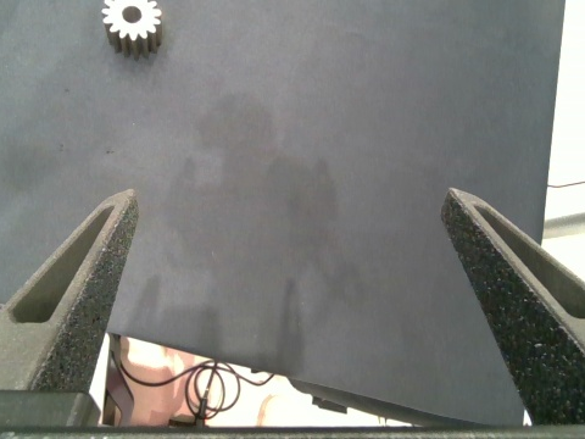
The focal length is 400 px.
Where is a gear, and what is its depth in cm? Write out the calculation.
Location: (139, 40)
Endpoints: (106, 29), (161, 29)
Apparent size = 161 - 106 = 55 px
Actual size ~ 4.0 cm
Depth = focal length * actual size / apparent size = 400 * 4.0 / 55 = 29.1 cm
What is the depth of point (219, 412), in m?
1.03
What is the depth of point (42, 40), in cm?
30.3
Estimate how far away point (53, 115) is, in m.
0.30
